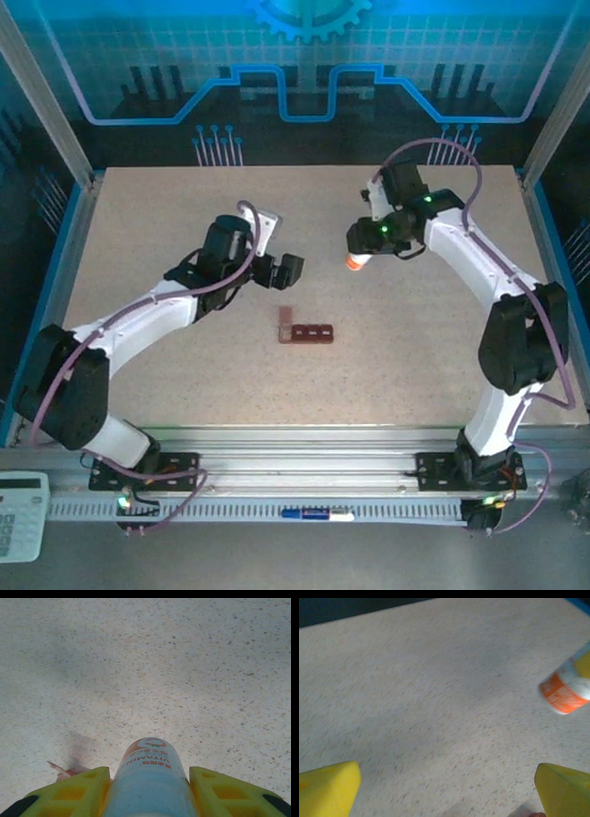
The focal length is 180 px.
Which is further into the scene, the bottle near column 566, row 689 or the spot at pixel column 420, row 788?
the spot at pixel column 420, row 788

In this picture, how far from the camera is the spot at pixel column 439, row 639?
around 15.4 in

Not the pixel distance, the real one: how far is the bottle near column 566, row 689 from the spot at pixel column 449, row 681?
around 7.9 in

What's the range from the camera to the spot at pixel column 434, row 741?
around 10.8 in

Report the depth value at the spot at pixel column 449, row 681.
around 13.2 in

